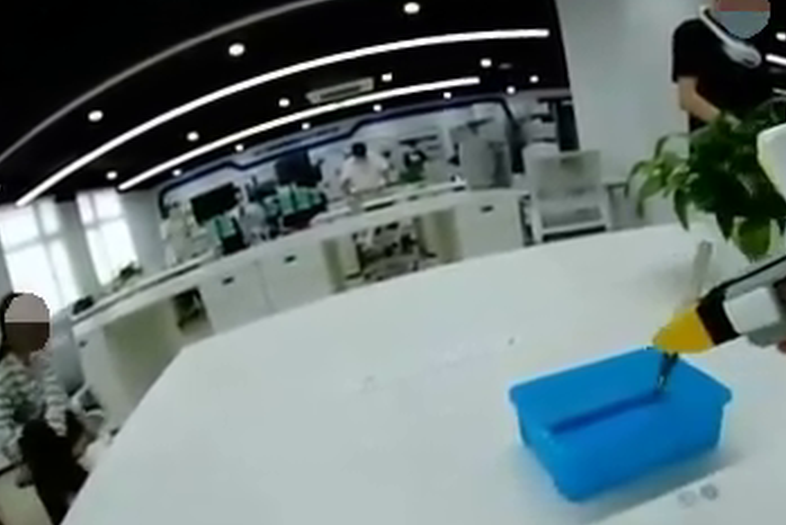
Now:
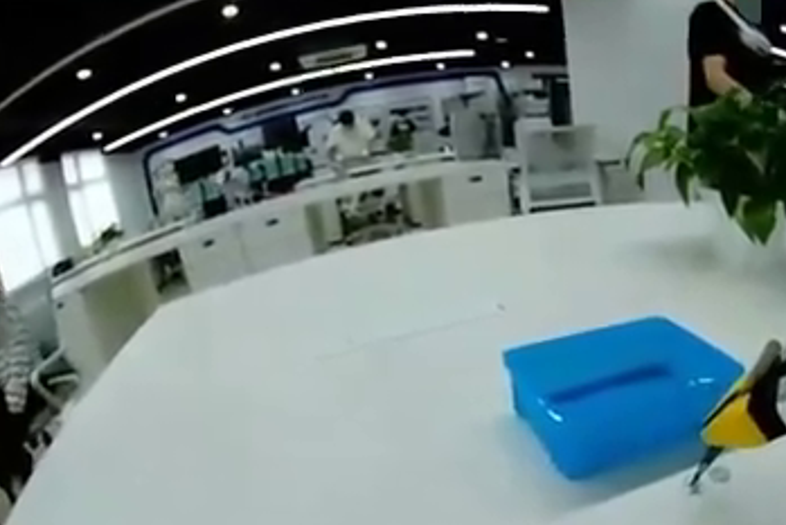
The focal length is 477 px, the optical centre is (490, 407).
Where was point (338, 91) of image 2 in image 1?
[349, 124]
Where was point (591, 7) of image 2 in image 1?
[588, 29]
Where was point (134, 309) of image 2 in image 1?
[157, 348]
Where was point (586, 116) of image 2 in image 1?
[590, 141]
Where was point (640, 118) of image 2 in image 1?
[641, 143]
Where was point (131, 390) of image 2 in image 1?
[162, 429]
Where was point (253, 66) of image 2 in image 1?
[262, 103]
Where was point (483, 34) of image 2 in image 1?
[486, 61]
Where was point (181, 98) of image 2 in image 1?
[193, 136]
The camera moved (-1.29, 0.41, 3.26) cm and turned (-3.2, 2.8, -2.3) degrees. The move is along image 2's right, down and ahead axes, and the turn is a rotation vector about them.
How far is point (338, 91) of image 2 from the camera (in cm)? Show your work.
Same point in image 1: (349, 124)
Lens distortion: too large to triangulate
Depth by eye: about 456.6 cm
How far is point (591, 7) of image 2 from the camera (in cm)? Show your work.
Same point in image 1: (588, 29)
Lens distortion: too large to triangulate
Depth by eye: about 250.6 cm
